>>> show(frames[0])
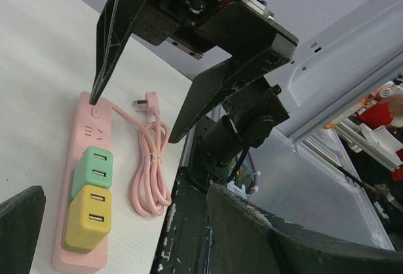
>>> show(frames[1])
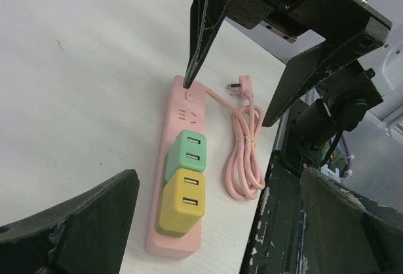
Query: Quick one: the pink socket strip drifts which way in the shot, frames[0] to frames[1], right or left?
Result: Right
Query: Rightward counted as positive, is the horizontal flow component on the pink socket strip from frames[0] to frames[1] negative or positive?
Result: Positive
